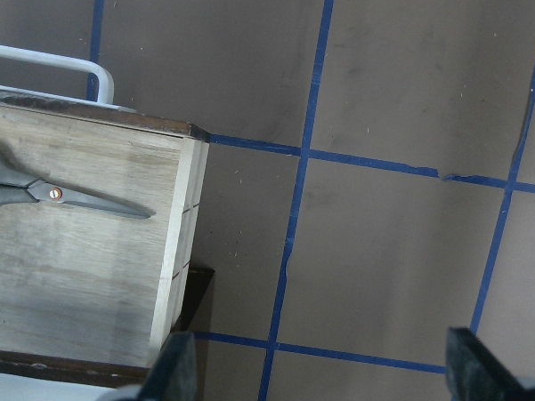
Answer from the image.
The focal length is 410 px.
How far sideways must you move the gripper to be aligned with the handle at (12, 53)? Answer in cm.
From here, 22 cm to the left.

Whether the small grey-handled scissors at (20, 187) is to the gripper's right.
No.

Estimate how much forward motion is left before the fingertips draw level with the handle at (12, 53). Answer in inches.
7 in from the fingertips.

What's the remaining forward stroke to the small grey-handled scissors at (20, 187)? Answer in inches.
About 8 in along the axis.

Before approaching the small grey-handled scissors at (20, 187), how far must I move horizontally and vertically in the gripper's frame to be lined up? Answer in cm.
It's 24 cm to the left and 4 cm up in the gripper's frame.

